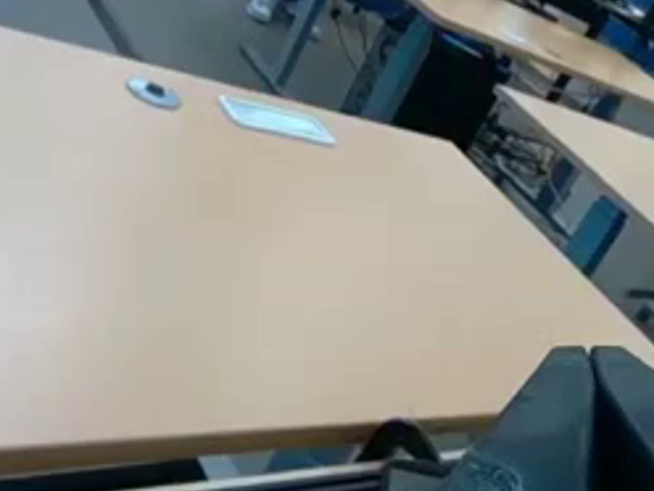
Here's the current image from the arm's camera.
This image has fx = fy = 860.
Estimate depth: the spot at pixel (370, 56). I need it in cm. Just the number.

370

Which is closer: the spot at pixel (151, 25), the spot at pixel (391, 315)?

spot at pixel (391, 315)

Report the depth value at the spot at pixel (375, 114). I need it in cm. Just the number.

326

